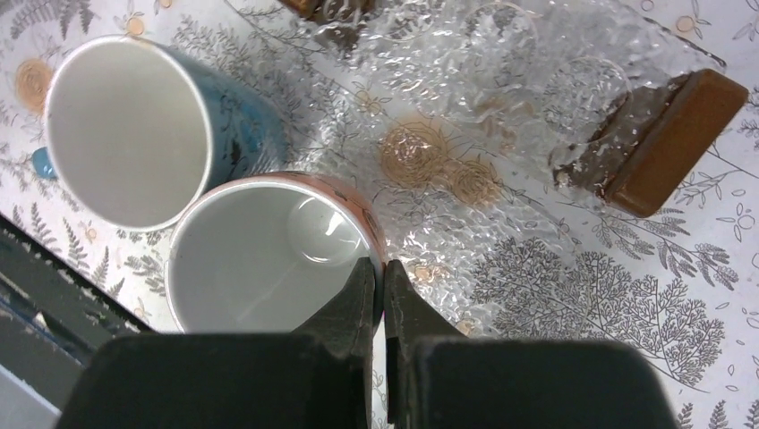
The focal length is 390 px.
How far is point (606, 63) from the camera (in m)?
0.213
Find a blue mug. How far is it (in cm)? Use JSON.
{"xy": [162, 130], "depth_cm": 21.5}
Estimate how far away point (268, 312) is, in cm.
17.6
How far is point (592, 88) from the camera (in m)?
0.219
